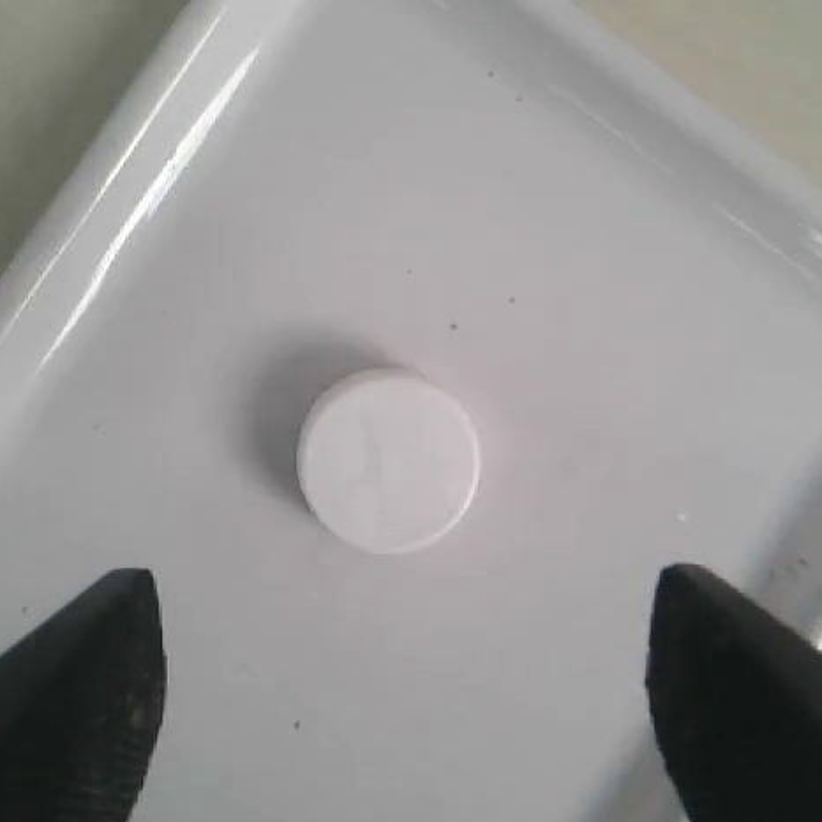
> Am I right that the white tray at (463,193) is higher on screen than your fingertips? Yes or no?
Yes
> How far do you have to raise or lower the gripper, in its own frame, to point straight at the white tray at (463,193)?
4.7 centimetres up
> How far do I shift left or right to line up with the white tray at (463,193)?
1.3 centimetres to the right
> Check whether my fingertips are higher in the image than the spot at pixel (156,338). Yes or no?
No
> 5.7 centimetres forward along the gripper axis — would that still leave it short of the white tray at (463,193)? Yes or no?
Yes
